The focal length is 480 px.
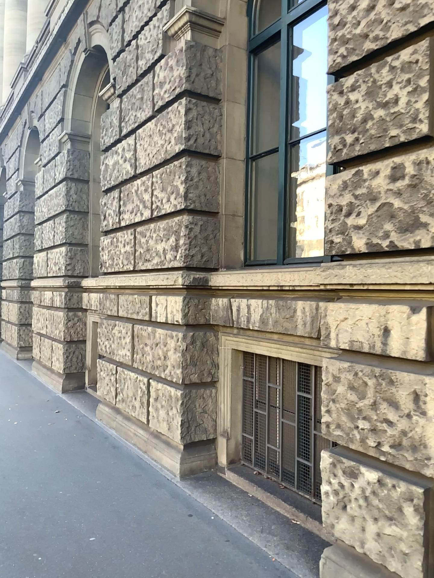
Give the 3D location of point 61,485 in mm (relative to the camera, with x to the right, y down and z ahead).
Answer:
(-1255, 1643, 3859)

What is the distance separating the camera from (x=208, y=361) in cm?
417

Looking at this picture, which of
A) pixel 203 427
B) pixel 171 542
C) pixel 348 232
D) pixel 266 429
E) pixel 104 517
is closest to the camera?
pixel 348 232

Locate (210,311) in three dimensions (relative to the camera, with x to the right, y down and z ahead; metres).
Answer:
(-0.05, 0.25, 4.15)

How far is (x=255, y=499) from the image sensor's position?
3.60 m

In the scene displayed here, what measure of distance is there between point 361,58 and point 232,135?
201cm

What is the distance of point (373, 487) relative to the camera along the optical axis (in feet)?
7.68

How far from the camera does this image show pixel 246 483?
3822 millimetres

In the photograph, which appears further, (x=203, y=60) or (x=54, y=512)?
(x=203, y=60)

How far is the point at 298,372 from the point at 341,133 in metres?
1.80

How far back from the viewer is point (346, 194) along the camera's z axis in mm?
2533

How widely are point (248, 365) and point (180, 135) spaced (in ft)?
7.07

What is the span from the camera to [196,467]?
416cm

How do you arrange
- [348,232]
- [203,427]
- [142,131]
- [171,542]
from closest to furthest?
1. [348,232]
2. [171,542]
3. [203,427]
4. [142,131]

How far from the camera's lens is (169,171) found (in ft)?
14.7

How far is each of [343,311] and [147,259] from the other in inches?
101

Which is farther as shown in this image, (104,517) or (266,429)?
(266,429)

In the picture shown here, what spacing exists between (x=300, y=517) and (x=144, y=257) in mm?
2694

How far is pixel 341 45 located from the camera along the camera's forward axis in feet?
8.65

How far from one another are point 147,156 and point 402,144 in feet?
10.0

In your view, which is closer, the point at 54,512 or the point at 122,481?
the point at 54,512

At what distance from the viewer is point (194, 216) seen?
420 centimetres

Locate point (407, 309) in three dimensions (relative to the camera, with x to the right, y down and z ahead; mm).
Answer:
(905, 127, 2262)
